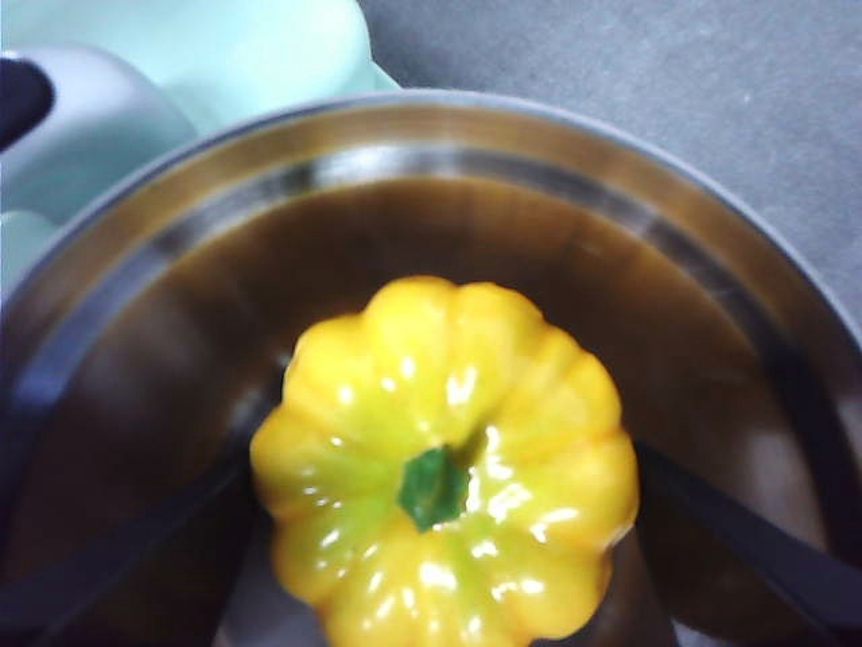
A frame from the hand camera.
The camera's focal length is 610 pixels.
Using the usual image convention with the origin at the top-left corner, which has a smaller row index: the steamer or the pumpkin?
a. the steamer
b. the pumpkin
a
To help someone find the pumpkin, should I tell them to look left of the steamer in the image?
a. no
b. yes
a
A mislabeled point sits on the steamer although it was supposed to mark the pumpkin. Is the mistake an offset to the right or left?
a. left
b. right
a
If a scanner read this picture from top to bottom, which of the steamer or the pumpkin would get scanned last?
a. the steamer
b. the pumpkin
b
